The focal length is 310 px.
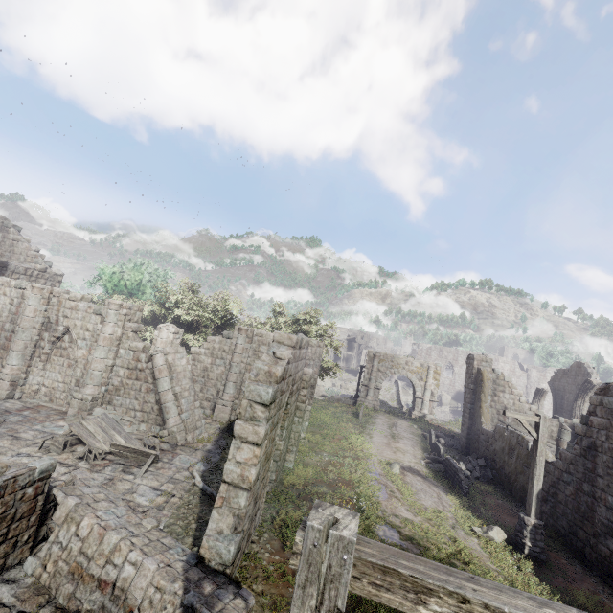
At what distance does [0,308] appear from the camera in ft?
55.7

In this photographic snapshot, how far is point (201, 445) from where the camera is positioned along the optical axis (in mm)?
14594

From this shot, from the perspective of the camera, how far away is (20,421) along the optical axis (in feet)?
44.0

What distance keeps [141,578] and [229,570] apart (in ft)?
5.92

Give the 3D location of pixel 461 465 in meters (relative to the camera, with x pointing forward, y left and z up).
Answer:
(17.84, -9.01, -9.28)

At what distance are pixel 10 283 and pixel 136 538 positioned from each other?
59.3 feet

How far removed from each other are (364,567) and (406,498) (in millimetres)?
13604

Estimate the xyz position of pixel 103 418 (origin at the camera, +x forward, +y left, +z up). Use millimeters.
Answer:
(12984, 8582, -4727)

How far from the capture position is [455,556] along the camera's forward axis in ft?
30.9

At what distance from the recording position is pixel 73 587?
19.0 feet

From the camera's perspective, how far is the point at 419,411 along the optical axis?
31.6 meters

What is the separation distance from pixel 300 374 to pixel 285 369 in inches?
175

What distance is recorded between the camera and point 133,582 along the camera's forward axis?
18.4 feet

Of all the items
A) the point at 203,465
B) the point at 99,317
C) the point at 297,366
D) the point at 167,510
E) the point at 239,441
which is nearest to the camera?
the point at 239,441

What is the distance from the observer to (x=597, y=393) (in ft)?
38.9

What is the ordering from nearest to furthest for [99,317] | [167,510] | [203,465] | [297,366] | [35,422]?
1. [167,510]
2. [297,366]
3. [203,465]
4. [35,422]
5. [99,317]

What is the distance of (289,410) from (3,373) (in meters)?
15.3

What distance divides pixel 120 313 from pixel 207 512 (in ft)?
36.2

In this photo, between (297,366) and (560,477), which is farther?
(560,477)

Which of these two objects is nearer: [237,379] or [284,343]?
[284,343]

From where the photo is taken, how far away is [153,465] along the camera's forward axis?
1187 centimetres

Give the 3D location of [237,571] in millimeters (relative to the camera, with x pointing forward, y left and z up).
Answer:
(7328, 1660, -6332)

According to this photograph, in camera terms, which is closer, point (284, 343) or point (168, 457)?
point (284, 343)
